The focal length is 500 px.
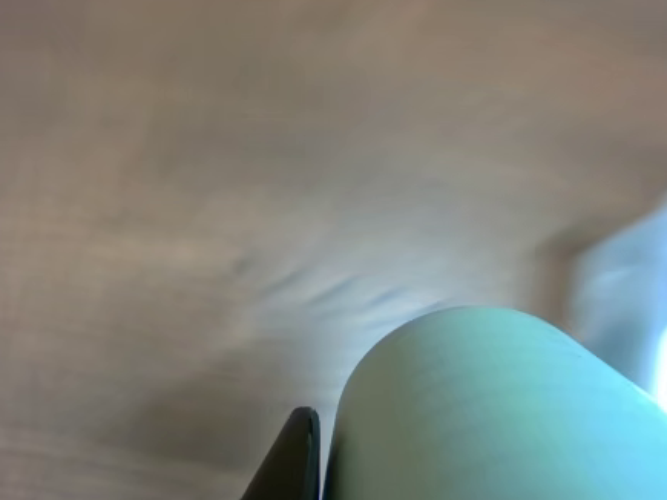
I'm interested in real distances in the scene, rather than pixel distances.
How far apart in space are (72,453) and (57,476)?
0.041ft

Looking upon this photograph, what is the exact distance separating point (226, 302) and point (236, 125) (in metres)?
0.108

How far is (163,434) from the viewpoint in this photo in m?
0.258

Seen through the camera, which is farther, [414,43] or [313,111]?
[414,43]

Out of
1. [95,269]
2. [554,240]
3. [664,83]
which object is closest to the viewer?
[95,269]

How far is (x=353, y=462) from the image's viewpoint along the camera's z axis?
0.231 ft

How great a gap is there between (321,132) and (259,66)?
0.057 m

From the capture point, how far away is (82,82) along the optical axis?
0.294m

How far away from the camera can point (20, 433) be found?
0.817 feet

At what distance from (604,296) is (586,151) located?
0.101 metres

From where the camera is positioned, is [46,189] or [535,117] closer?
[46,189]

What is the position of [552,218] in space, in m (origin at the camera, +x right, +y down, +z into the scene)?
(0.142, -0.020, 0.320)

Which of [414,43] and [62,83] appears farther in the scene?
[414,43]

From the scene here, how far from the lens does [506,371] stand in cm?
7.1

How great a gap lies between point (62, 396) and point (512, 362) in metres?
0.253

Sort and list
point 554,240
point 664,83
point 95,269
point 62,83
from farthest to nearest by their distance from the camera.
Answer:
point 664,83, point 554,240, point 62,83, point 95,269

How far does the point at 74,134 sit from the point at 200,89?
0.076 m

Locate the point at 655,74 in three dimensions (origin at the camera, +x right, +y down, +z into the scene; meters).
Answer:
(0.236, -0.129, 0.359)

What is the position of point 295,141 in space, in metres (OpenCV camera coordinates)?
(-0.023, -0.066, 0.305)

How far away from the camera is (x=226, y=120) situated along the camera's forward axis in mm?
302

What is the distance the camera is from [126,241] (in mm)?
277

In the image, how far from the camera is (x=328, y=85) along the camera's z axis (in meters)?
0.317

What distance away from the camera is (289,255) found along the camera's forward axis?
11.37 inches
